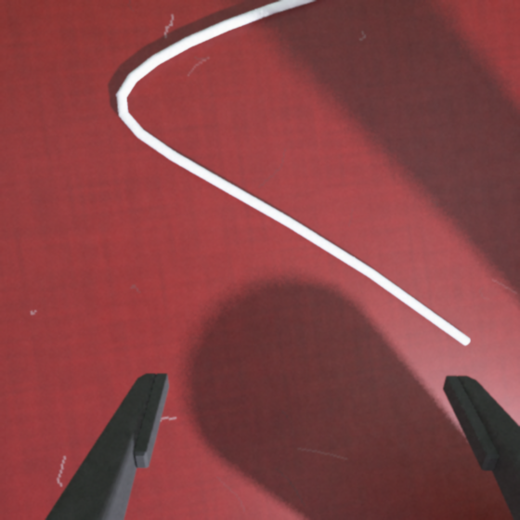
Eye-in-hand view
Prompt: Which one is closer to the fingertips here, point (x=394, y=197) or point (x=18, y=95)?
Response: point (x=394, y=197)

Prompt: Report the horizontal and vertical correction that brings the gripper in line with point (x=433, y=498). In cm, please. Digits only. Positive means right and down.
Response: (6.4, 11.2)

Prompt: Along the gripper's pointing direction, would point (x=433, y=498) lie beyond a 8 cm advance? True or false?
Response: False

